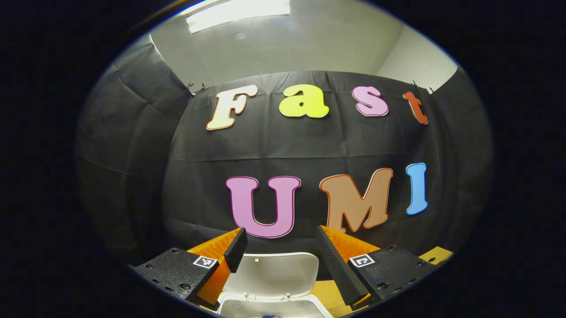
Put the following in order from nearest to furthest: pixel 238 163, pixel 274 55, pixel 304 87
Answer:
pixel 238 163 → pixel 304 87 → pixel 274 55

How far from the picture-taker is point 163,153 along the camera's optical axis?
533 millimetres

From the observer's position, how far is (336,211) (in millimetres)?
438

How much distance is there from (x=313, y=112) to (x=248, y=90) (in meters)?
0.384

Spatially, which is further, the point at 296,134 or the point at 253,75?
the point at 253,75

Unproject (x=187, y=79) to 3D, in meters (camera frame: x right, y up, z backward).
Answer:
(-1.525, 1.473, -1.451)

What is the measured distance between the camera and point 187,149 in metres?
0.582

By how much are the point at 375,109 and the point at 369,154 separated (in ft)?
0.849

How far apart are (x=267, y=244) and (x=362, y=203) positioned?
16.02 inches

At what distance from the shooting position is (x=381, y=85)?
1.717 feet

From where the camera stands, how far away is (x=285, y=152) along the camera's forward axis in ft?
1.690

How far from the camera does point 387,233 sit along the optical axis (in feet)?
1.322

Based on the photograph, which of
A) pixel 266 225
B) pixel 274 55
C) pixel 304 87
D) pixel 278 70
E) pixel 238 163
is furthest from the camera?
pixel 278 70

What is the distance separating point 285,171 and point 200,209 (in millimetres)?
437

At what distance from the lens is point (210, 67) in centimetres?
134.7

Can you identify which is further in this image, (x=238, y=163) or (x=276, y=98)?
(x=276, y=98)

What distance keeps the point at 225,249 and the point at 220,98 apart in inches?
31.84

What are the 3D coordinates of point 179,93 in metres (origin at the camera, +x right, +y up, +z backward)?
(-0.634, 0.464, -0.580)

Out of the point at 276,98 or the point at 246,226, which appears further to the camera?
the point at 276,98

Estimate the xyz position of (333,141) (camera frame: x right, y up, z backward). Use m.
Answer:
(0.192, 0.082, -0.505)

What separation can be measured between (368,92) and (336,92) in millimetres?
176

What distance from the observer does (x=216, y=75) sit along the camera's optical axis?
1523 millimetres

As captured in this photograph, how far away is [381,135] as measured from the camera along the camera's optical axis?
0.469 m
